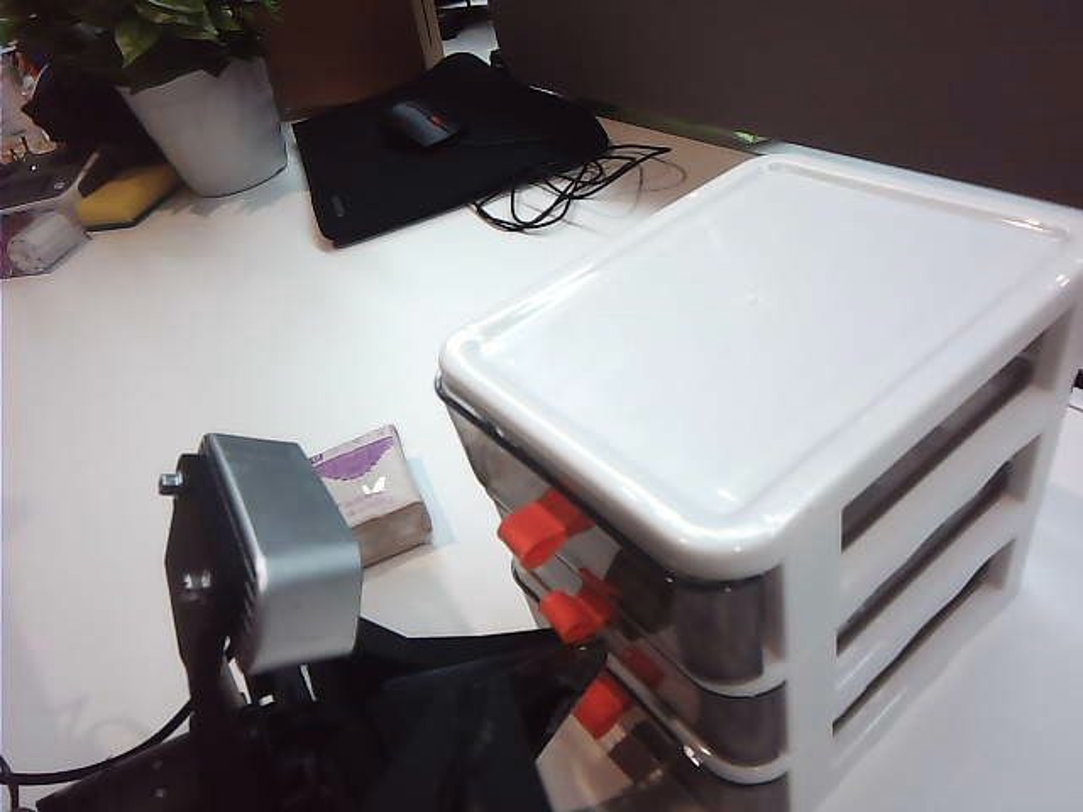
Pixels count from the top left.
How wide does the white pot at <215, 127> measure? 0.126 m
